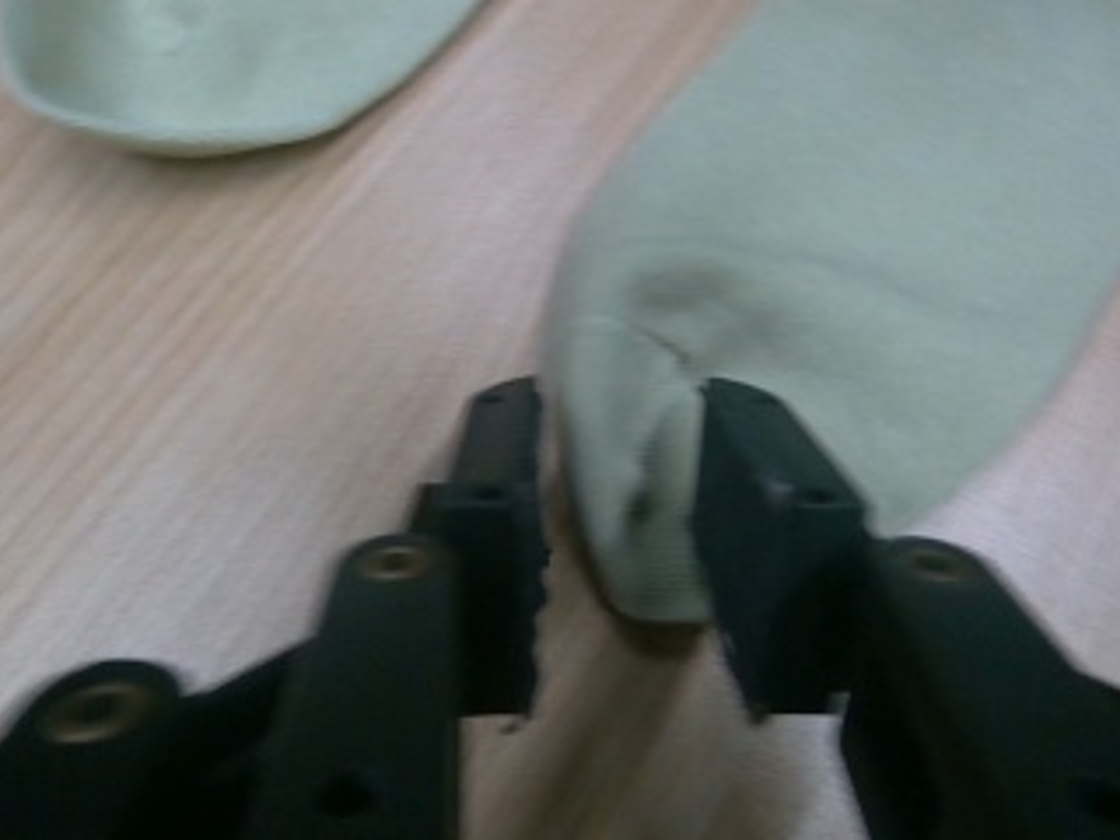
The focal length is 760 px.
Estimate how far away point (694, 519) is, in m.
0.09
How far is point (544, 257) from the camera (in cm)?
12.7
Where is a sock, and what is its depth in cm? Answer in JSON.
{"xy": [862, 229], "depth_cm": 12.6}
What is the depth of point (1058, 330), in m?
0.12
